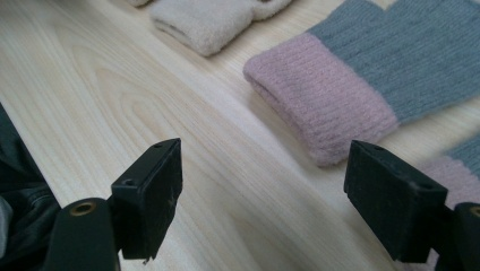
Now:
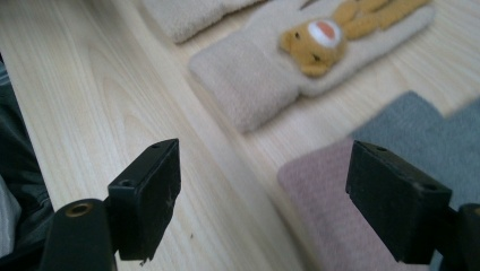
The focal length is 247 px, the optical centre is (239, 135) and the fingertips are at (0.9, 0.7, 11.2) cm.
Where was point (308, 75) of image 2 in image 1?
out of view
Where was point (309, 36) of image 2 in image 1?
out of view
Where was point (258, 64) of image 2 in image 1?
out of view
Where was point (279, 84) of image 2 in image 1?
[233, 7]
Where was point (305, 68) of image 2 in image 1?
out of view
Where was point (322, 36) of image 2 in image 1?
out of view
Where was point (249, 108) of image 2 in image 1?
[209, 29]
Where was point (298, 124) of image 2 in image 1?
[259, 44]
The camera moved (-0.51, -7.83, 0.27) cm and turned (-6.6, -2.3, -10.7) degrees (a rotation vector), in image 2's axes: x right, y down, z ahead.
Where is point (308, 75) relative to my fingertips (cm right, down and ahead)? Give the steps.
In image 1: out of view, so can't triangulate
Depth: about 17.1 cm
Right of the camera = (x - centre x) * depth / focal length = (308 - 239) * 17.1 / 247 = 4.8 cm
Down from the camera = (y - centre y) * depth / focal length = (75 - 135) * 17.1 / 247 = -4.2 cm
Offset = (right, down, depth) - fingertips = (4.8, -4.2, 17.1) - (0.9, 0.7, 11.2) = (3.9, -4.9, 5.9) cm
Would closing now pinch that exact spot? no
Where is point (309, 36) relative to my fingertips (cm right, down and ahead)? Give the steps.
In image 1: out of view, so can't triangulate
Depth: about 16.6 cm
Right of the camera = (x - centre x) * depth / focal length = (309 - 239) * 16.6 / 247 = 4.7 cm
Down from the camera = (y - centre y) * depth / focal length = (36 - 135) * 16.6 / 247 = -6.7 cm
Offset = (right, down, depth) - fingertips = (4.7, -6.7, 16.6) - (0.9, 0.7, 11.2) = (3.8, -7.4, 5.4) cm
Would closing now pinch that exact spot? no
